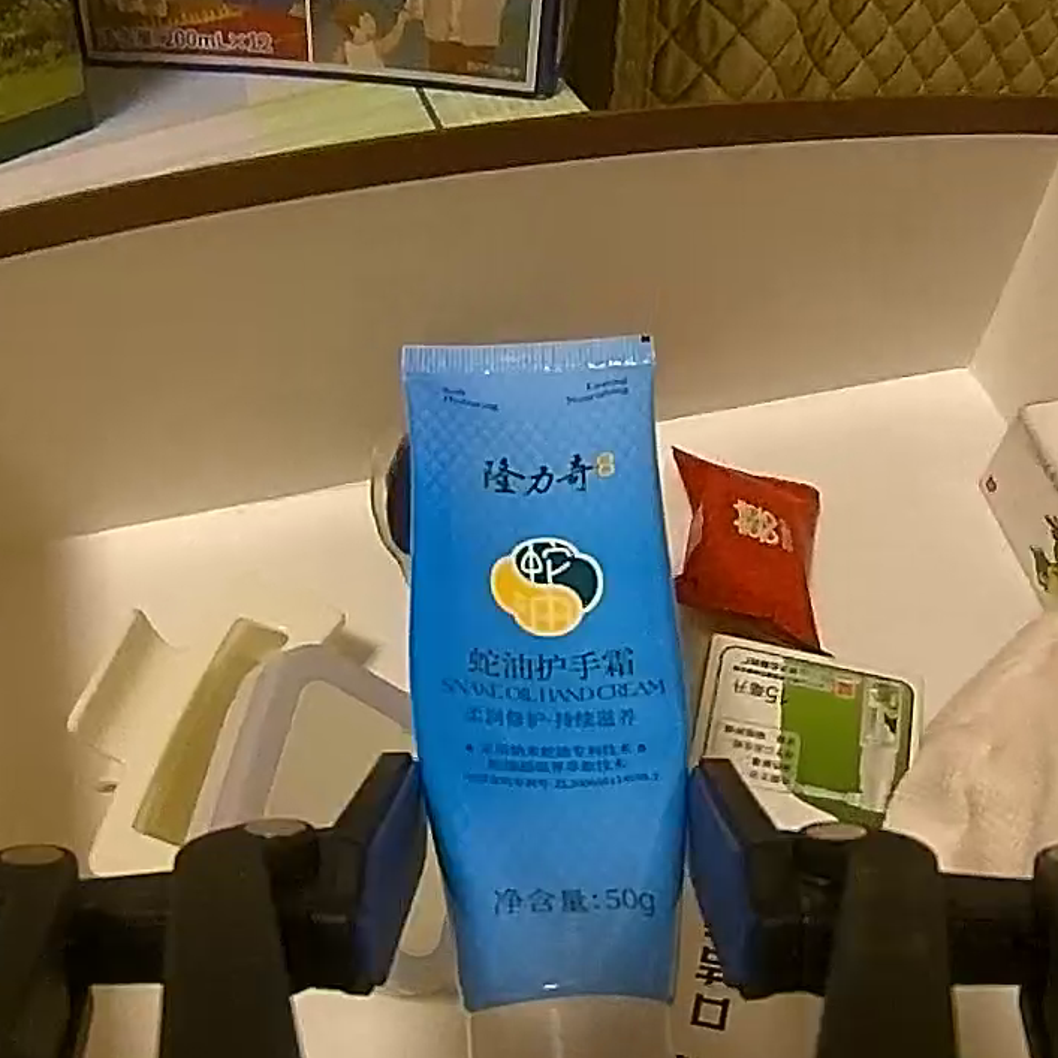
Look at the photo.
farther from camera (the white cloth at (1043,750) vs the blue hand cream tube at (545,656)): white cloth
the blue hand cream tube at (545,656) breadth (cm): 4
